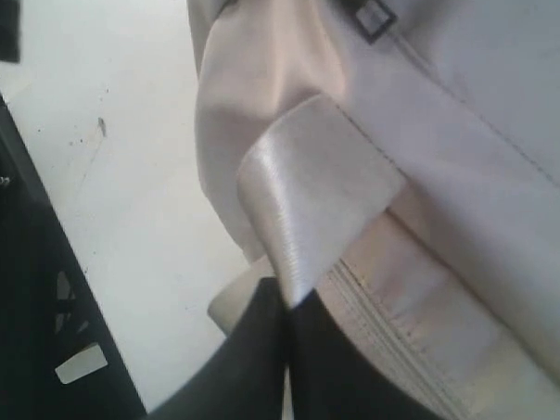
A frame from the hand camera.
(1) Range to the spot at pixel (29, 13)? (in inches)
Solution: 16 in
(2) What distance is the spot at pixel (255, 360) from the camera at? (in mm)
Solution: 80 mm
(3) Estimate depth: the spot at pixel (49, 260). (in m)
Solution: 0.34 m
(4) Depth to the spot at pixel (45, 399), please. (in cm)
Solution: 34 cm
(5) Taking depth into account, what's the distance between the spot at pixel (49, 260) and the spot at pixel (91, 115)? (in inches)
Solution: 5 in
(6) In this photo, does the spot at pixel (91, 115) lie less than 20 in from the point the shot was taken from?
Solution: yes
